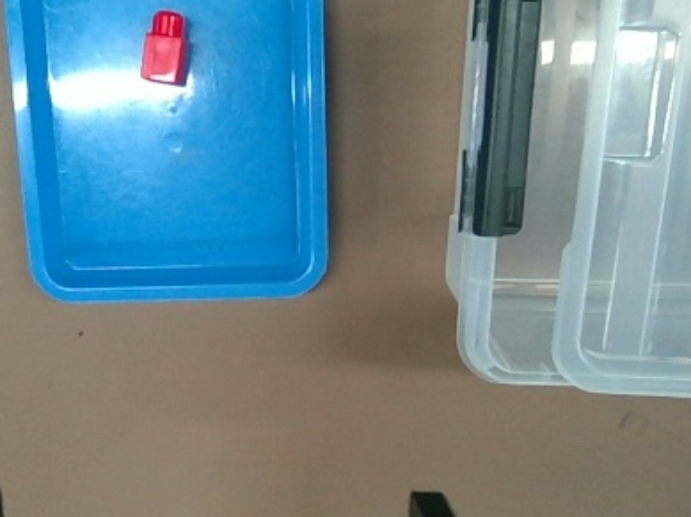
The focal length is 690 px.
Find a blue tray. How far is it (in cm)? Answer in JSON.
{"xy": [166, 192], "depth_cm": 62.3}
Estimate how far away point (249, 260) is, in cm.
63.0
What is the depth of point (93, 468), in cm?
68.2
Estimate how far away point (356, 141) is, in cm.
60.7
